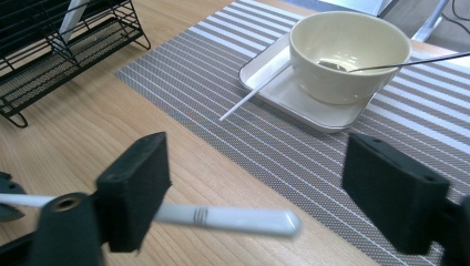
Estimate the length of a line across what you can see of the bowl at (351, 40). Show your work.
True size ≈ 11.3 cm
Edge pixels: (290, 57), (408, 57)
Apparent size = 408 − 290 = 118 px
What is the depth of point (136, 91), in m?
0.323
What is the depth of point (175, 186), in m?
0.235
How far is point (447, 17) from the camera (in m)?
1.493
